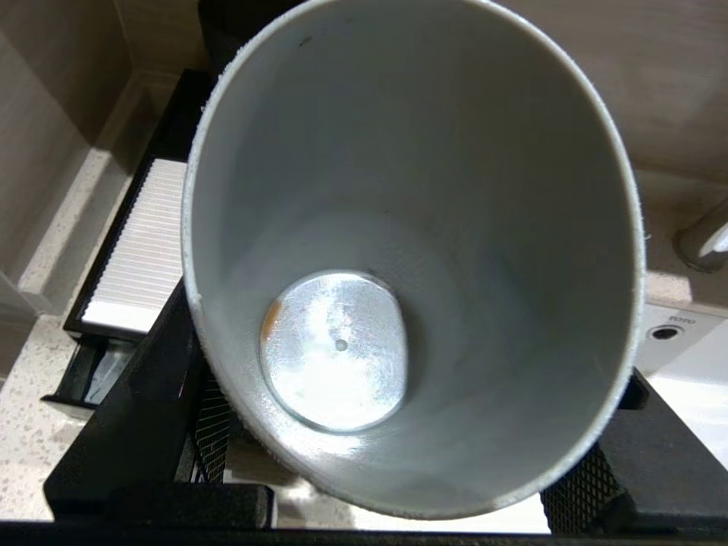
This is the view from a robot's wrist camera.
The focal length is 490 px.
Tell me which of the empty cup @ (375, 227) and point (238, 105) sits nearer to the lens.
point (238, 105)

is point (27, 462) nearer to camera compared to point (296, 248)
no

From where this photo was taken, how far away is point (682, 133)?
around 0.442 metres

Which is more close to camera, point (331, 511) or point (600, 519)?
point (600, 519)

Please report the distance between the lens and point (185, 71).
around 0.431 metres

